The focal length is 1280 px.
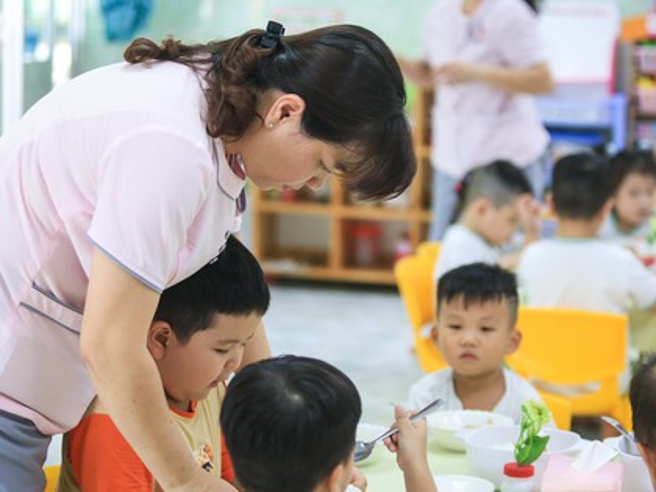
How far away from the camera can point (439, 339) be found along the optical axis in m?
3.06

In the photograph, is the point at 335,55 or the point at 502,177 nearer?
the point at 335,55

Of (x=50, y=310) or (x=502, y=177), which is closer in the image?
(x=50, y=310)

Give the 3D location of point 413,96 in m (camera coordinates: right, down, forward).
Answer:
(0.45, -0.80, 6.77)

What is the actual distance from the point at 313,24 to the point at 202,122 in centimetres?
556

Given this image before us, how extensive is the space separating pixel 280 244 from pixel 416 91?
1.29m

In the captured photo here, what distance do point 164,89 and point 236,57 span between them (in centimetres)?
11

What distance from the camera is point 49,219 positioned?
1658mm

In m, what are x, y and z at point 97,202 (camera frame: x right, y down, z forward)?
(-0.28, -0.05, 1.56)

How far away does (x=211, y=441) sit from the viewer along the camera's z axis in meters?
2.05

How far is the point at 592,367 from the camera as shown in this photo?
10.8 feet

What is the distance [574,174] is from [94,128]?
2505 mm

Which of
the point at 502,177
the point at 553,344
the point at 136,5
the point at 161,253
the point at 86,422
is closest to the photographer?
the point at 161,253

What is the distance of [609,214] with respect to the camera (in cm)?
482

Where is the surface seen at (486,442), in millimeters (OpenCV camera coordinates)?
(274, 341, 2211)

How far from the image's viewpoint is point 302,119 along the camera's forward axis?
161 cm

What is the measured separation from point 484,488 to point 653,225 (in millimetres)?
2674

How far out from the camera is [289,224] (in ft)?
24.1

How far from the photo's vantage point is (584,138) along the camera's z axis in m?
6.86

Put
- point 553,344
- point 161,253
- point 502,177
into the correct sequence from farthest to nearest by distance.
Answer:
point 502,177 > point 553,344 > point 161,253

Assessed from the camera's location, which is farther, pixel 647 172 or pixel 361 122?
pixel 647 172

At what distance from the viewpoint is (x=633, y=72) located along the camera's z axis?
22.8 ft

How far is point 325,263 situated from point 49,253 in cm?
549
